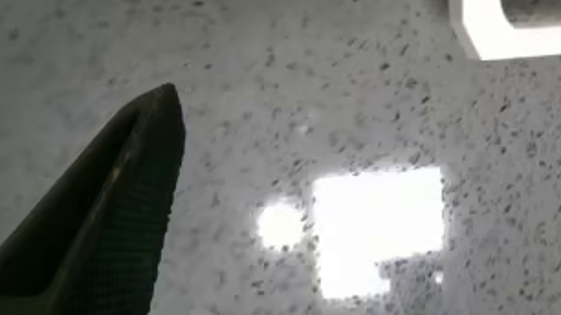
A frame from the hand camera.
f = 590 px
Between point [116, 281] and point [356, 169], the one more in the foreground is point [116, 281].
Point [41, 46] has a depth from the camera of 24.3 cm.
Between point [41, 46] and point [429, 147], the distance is 16.5 cm.
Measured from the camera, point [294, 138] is 25.5 cm away.
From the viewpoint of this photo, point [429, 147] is 25.6 cm away.
